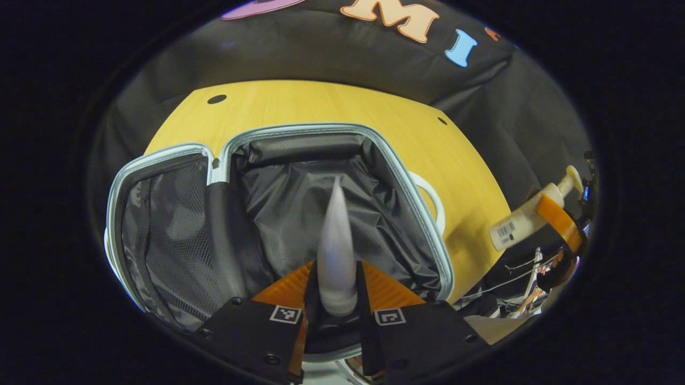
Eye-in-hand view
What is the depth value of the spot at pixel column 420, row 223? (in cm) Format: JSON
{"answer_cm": 19.2}
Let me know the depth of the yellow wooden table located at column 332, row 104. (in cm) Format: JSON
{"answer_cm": 39.4}
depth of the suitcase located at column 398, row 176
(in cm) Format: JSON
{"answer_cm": 21.8}
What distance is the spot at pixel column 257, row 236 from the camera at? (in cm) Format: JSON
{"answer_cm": 19.0}
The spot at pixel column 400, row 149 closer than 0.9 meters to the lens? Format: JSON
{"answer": true}
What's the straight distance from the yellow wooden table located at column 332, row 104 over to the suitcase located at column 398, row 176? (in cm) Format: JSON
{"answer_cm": 32.0}
